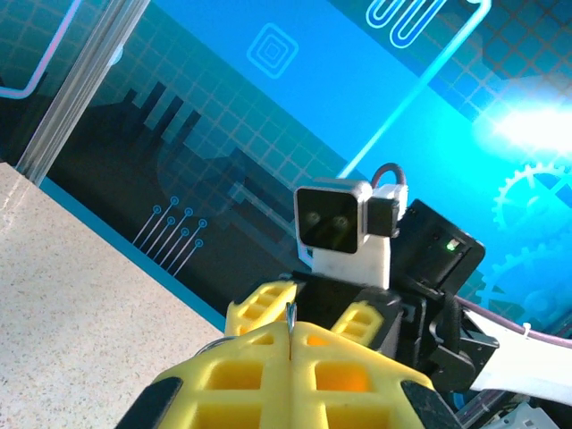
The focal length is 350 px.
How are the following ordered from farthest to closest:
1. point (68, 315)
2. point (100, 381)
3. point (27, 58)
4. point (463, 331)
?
1. point (27, 58)
2. point (68, 315)
3. point (100, 381)
4. point (463, 331)

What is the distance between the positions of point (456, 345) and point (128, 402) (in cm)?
40.0

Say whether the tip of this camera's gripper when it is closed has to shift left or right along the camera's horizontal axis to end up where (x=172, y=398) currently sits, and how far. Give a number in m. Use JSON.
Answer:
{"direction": "left", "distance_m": 0.020}

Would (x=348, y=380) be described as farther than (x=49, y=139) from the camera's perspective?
No

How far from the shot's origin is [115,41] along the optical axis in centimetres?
64.1

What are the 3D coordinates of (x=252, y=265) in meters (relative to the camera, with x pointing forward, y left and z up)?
(0.717, 0.069, -0.107)

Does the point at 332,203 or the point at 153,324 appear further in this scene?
the point at 153,324

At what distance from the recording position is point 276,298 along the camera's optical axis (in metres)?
0.199

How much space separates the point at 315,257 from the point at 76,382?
37.4 centimetres

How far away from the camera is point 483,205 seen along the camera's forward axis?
2.105ft

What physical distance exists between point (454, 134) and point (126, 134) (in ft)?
2.057

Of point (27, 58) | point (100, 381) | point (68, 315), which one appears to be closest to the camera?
point (100, 381)

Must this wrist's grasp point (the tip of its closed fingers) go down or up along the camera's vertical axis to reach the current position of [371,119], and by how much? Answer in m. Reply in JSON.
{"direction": "up", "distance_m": 0.207}

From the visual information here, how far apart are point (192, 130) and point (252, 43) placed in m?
0.197

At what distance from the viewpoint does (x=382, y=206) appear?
0.659 feet

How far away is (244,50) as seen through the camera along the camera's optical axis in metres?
0.635

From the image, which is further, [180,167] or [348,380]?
[180,167]

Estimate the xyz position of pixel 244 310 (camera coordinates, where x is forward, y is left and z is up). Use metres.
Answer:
(0.189, 0.023, -0.053)

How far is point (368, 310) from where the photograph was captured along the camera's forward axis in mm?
185

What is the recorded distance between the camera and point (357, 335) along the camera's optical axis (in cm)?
16.9

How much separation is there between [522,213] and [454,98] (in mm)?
247

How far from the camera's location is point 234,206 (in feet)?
2.285

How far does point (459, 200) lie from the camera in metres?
0.645

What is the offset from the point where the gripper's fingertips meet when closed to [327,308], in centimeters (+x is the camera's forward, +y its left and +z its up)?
(12.5, -2.5, -2.5)

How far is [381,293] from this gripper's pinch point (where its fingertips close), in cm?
11.9

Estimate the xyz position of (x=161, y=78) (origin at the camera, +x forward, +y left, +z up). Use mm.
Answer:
(663, 239, 260)

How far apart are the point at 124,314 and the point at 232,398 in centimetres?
57.1
